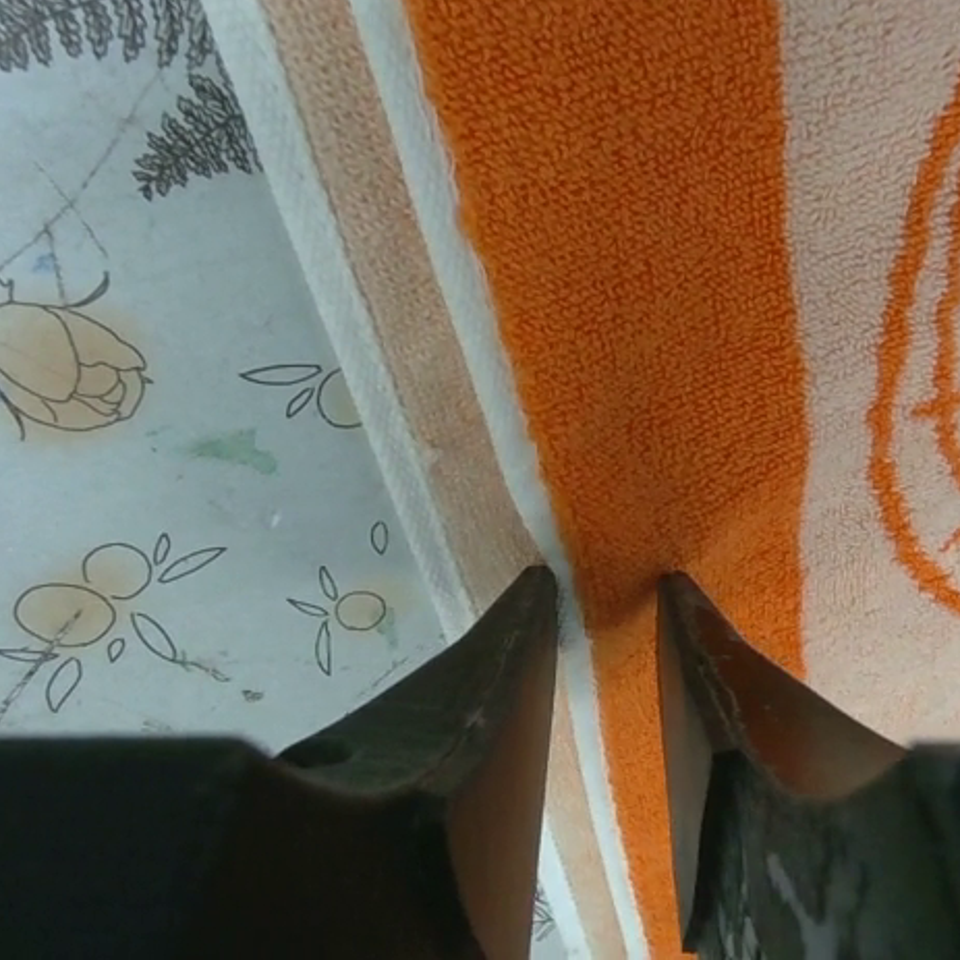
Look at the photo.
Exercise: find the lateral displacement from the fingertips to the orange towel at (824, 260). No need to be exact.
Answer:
0.03 m right.
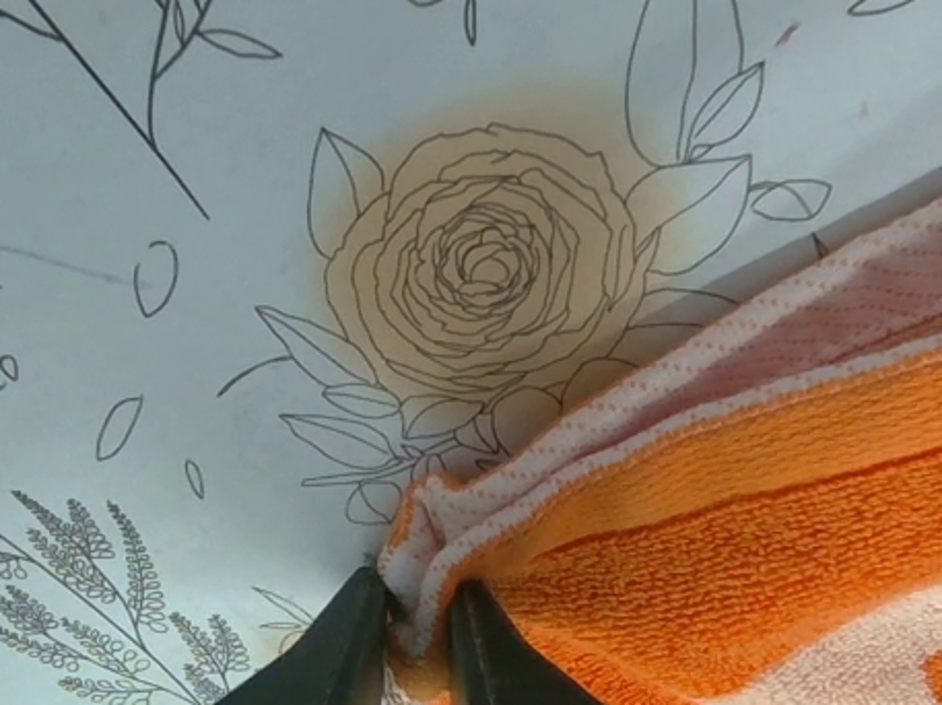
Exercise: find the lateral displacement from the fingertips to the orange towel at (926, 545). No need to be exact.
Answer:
0.08 m right.
